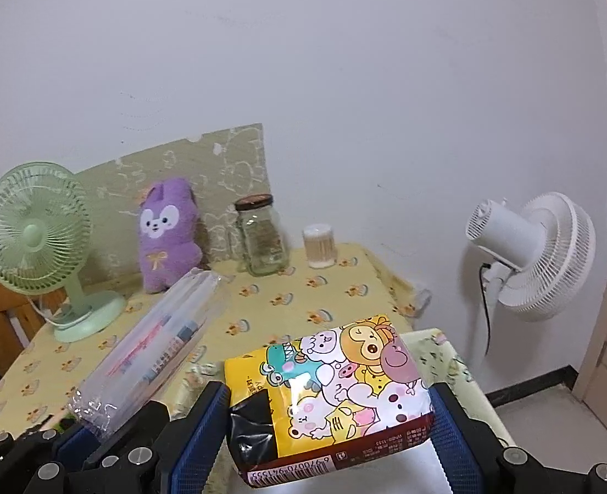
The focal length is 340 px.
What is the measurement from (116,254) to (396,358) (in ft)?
2.52

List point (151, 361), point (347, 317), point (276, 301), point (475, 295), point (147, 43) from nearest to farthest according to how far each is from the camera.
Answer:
1. point (151, 361)
2. point (347, 317)
3. point (276, 301)
4. point (147, 43)
5. point (475, 295)

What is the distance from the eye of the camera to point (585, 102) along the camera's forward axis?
2.105 feet

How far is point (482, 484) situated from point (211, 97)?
0.72 metres

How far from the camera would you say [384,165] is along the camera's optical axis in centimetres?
70.1

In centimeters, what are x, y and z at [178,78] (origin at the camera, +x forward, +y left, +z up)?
(60.9, 26.0, 35.7)

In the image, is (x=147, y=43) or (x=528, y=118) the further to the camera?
(x=528, y=118)

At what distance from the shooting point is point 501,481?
2.17 inches

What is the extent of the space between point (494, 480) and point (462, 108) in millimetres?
778

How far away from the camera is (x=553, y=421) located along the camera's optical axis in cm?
87.1

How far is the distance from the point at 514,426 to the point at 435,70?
1.16 meters

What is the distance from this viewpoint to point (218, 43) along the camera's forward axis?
0.59 m

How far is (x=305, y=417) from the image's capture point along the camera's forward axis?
0.336ft

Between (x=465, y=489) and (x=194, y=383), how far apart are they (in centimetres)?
20.4

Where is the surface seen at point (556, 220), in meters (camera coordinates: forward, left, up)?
(0.543, -0.501, 0.074)

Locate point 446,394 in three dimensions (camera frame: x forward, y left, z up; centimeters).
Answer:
(9.6, -4.7, -4.7)

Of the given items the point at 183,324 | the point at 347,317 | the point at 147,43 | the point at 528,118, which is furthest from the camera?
the point at 528,118

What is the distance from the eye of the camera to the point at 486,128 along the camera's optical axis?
2.229 feet

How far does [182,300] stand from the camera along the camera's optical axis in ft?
0.51

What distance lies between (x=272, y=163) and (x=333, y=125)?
0.15 m

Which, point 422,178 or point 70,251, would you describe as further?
point 422,178

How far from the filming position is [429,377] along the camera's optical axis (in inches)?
9.29

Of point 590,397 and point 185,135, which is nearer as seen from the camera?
point 185,135
